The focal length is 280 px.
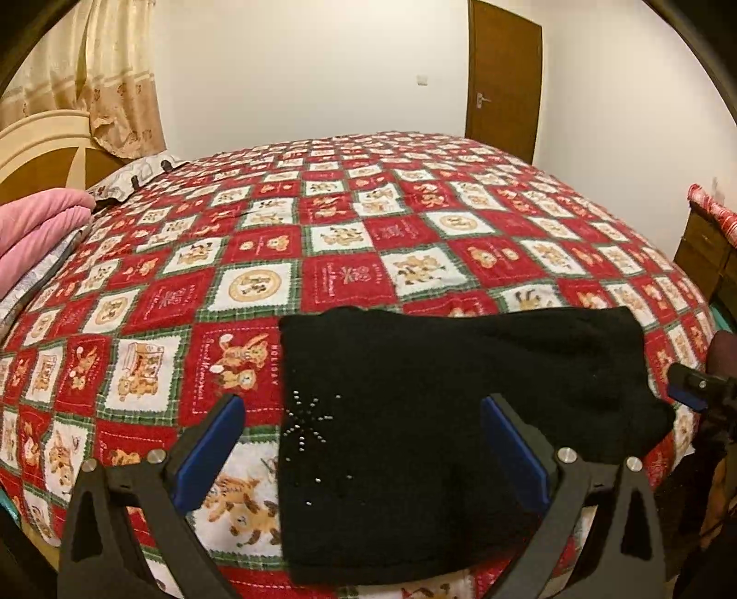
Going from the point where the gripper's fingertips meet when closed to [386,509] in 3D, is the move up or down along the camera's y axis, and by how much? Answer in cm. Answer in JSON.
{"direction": "down", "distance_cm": 7.1}

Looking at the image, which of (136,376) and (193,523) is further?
(136,376)

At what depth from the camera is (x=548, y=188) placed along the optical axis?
580mm

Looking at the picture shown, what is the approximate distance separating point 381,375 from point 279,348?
8.3 cm

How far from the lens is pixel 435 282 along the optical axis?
266 mm

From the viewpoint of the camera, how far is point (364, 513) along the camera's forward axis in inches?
4.91

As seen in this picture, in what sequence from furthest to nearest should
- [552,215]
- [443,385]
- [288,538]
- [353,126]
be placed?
[353,126], [552,215], [443,385], [288,538]

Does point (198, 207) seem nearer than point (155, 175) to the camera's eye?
Yes

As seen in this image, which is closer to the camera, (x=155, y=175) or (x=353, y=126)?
(x=155, y=175)

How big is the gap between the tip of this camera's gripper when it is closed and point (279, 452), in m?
0.065

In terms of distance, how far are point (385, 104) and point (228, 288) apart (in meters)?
2.311

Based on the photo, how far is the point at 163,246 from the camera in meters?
0.347

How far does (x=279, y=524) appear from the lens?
121 mm

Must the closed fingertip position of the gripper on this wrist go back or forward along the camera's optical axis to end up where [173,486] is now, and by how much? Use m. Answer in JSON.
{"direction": "back", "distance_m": 0.077}

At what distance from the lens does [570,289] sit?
25.3cm

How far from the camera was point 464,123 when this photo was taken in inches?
78.97

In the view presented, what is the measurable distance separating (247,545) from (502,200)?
60.9cm

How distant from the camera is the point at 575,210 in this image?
0.471m

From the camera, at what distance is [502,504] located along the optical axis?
11.5cm

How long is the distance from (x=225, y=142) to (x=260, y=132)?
282mm

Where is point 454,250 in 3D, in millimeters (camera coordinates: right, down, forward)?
(110, -74, 310)

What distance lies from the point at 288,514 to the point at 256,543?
0.031 meters

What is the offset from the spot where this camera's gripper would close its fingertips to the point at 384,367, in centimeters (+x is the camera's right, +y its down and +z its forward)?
(1.6, -0.2, 4.4)

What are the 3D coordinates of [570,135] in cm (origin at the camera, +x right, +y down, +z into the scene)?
(192.5, -163.9, 163.3)

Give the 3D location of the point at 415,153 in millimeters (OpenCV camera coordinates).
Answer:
(183, -530, 808)

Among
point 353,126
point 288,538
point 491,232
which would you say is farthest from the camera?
point 353,126

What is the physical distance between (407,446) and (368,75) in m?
2.454
